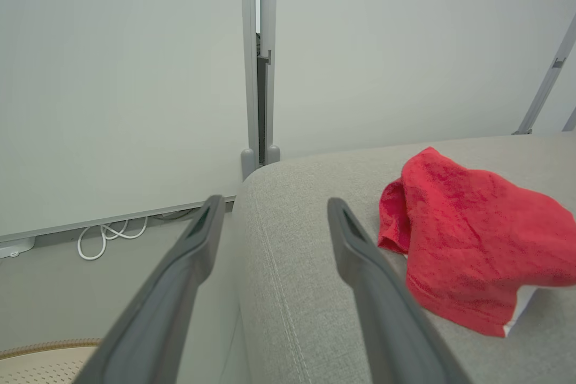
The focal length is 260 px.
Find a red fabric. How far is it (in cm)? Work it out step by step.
Position in the image: (490, 238)
Endpoints: (459, 324), (517, 187)
Size in pixels = √((517 − 459)² + (324 − 187)²) = 149 px
Actual size ≈ 12.9 cm
Depth = focal length × actual size ÷ size in pixels = 260 × 12.9 ÷ 149 = 22.5 cm
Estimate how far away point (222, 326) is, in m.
0.59
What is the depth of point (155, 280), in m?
0.07
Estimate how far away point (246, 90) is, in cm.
67.9
